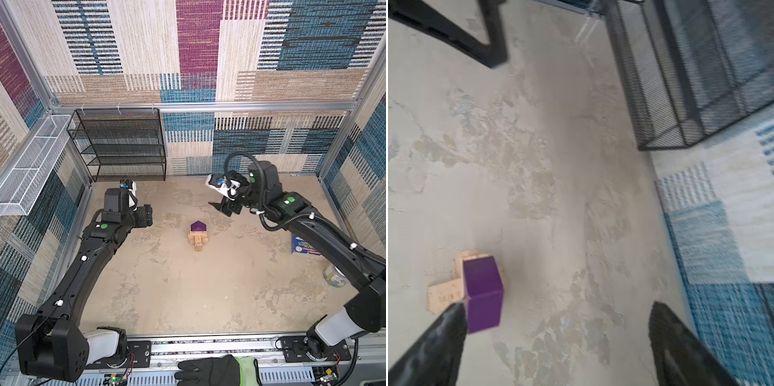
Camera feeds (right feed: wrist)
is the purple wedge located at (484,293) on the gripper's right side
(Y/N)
N.

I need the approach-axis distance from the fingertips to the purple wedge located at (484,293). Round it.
4 in.

